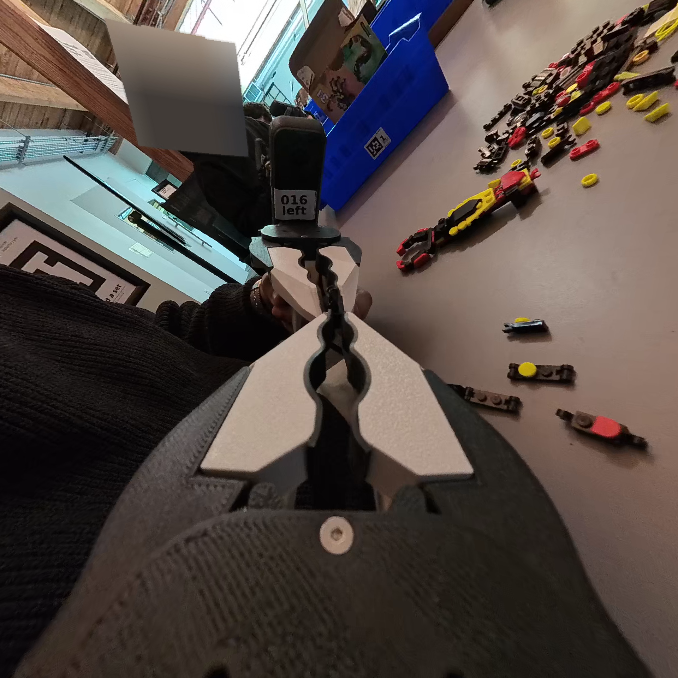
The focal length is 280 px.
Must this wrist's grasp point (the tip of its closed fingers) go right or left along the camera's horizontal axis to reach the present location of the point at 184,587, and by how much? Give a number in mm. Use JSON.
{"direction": "left", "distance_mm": 24}

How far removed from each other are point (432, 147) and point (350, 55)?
0.279 metres

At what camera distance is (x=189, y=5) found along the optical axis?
440.4 centimetres

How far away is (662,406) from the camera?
11.3 centimetres

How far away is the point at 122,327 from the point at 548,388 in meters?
0.356

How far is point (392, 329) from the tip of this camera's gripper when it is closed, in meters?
0.121

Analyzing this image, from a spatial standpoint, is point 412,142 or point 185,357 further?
point 412,142

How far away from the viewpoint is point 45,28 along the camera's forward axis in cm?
131.0

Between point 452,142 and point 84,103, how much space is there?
206.7 centimetres

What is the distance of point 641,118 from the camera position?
184mm

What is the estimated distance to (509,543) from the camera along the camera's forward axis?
0.172 feet

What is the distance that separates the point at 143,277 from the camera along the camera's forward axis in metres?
3.720

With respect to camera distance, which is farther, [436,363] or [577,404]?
[436,363]

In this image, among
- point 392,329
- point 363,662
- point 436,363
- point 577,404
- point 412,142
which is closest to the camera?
point 363,662

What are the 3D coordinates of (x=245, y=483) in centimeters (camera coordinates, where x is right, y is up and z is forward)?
(-2.1, -3.2, 6.2)

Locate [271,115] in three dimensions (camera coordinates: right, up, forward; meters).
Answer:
(-0.320, 1.059, 1.347)

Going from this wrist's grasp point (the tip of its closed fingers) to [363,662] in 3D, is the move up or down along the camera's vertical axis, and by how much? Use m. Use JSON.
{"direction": "down", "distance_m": 0.057}

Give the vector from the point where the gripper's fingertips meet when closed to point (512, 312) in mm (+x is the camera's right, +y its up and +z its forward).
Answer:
(111, 2, 29)

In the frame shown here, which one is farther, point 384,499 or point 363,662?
point 384,499

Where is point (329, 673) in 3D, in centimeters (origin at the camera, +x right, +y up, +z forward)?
(-0.1, -4.3, 3.7)

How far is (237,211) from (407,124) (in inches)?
39.16

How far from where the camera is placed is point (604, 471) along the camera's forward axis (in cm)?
11.6

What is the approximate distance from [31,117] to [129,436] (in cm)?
599.3

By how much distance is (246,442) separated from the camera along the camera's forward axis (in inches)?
2.77

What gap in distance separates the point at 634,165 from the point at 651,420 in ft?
0.521

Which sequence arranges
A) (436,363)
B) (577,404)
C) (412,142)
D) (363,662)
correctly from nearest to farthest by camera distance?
1. (363,662)
2. (577,404)
3. (436,363)
4. (412,142)

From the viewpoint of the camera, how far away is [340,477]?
0.207m
